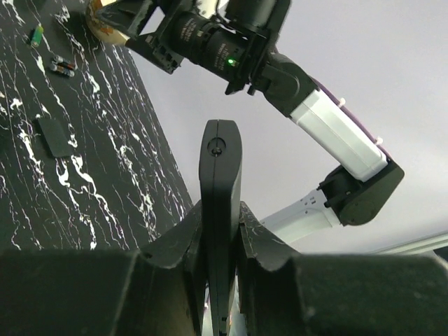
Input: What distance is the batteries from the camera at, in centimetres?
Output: 44 centimeters
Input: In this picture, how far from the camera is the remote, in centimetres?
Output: 8 centimeters
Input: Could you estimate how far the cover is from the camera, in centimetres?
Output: 37 centimeters
